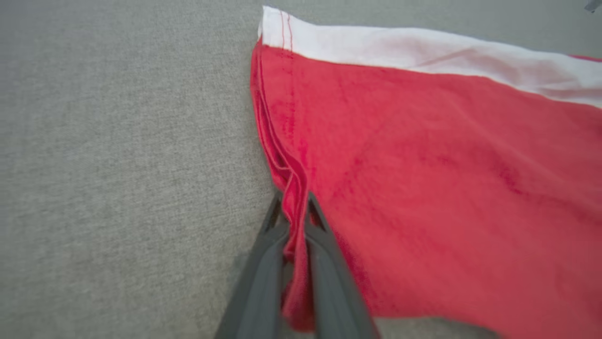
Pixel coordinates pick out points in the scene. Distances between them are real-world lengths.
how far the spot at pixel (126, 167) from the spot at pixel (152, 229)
33 mm

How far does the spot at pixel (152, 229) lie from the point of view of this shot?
93 mm

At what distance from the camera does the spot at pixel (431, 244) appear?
98 mm

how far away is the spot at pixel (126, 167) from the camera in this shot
102 mm

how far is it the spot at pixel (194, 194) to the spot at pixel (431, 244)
105 mm

